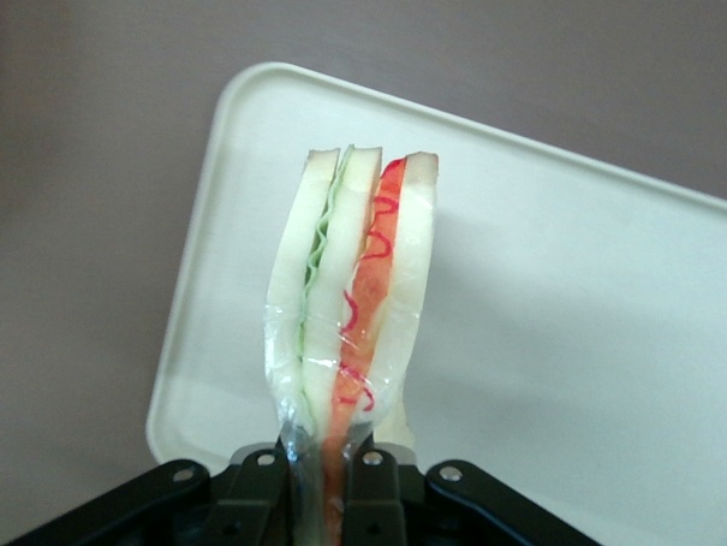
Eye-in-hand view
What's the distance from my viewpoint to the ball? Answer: I don't see the ball anywhere in the frame.
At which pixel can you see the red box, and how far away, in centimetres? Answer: There isn't a red box in this view.
Distance of the spot at [552, 466] from the lens? Answer: 28.1 centimetres
Measure the spot at [302, 39] to the tray @ [582, 316], straight line. Answer: 22.2 centimetres
Please give distance of the spot at [301, 396] from the spot at [584, 239]. Answer: 19.8 centimetres
Give the pixel coordinates of the sandwich. Answer: [351, 291]
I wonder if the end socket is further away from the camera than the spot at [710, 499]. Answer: I can't spot any end socket.
